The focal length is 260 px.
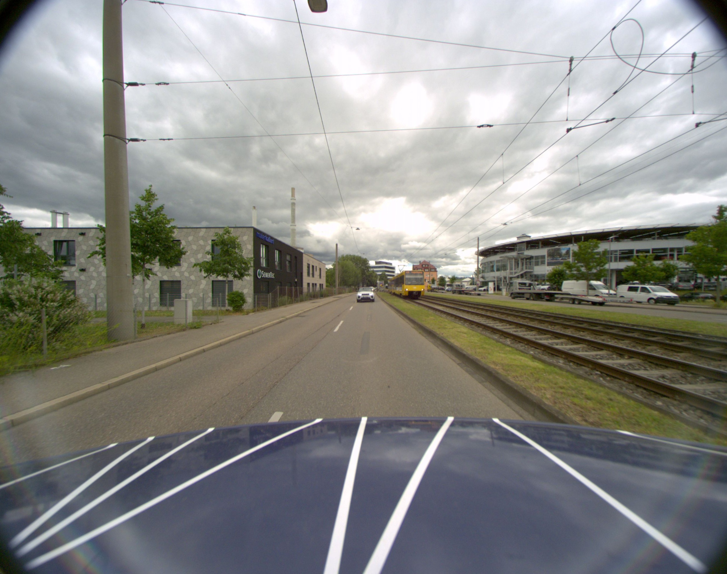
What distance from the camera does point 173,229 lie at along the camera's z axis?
10402mm

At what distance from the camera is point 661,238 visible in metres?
47.6

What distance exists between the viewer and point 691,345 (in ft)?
21.9

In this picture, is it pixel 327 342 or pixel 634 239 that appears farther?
pixel 634 239

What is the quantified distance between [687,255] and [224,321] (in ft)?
105

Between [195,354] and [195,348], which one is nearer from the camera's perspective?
[195,354]

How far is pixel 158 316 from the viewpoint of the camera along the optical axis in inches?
577

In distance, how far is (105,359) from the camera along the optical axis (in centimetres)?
591

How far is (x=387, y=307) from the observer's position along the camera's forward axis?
744 inches

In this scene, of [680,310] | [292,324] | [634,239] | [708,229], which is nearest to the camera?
[292,324]

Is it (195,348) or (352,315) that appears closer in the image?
(195,348)

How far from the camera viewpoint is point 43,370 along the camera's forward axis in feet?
16.2

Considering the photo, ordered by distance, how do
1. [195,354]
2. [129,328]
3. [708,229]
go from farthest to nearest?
[708,229], [129,328], [195,354]

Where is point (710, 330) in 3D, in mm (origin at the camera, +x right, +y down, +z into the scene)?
(10038, 1192, 7428)

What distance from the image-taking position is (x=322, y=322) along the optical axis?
1259 centimetres

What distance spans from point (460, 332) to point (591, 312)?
8976 millimetres

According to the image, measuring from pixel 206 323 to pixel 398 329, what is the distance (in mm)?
8979

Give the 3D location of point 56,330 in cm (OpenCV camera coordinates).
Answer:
(-727, 96, 602)

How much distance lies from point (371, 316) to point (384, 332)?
238 inches

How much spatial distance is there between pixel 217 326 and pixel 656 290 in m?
37.2

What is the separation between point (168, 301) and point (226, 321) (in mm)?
8827

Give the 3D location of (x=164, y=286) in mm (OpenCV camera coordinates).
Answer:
(-18976, -353, 24151)

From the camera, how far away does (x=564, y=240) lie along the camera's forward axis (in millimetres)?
56433
